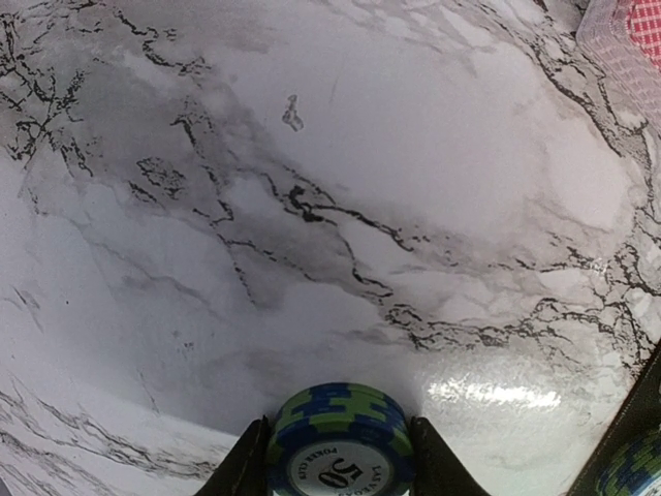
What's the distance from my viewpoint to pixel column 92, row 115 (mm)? 72 mm
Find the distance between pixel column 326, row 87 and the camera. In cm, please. 7.1 cm
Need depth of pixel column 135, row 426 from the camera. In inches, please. 3.8 in
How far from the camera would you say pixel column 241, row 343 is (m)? 0.087 m
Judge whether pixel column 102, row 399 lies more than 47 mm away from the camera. yes
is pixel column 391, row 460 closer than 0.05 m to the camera no
